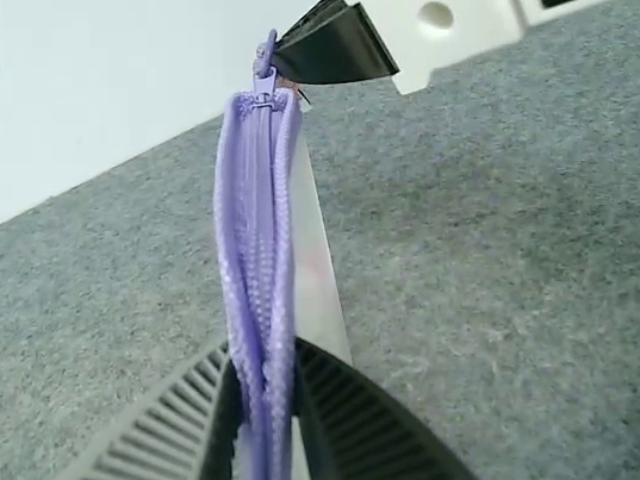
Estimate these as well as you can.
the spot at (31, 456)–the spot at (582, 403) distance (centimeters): 30.4
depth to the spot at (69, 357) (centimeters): 34.4
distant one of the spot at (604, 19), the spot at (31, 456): spot at (604, 19)
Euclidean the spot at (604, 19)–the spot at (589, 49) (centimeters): 5.6
